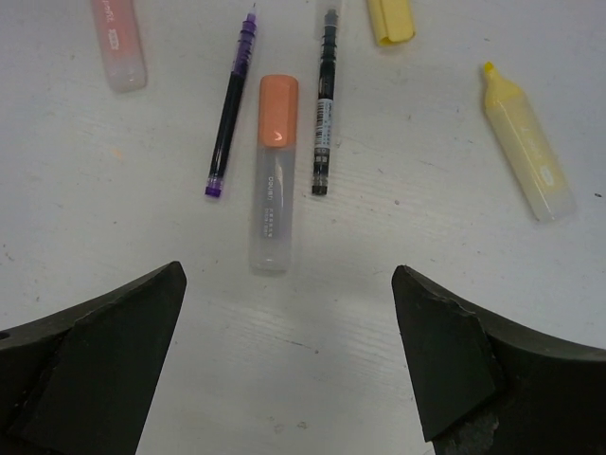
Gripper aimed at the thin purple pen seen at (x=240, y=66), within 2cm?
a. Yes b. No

b.

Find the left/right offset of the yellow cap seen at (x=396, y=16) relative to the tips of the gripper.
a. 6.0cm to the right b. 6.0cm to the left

a.

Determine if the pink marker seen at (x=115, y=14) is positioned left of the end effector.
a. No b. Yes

b.

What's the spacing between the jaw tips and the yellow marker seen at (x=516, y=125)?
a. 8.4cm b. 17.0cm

b.

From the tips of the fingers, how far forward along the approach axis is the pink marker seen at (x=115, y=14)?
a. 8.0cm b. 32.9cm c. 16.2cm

c.

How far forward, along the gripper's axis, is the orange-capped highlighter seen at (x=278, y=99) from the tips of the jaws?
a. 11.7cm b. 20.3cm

a.

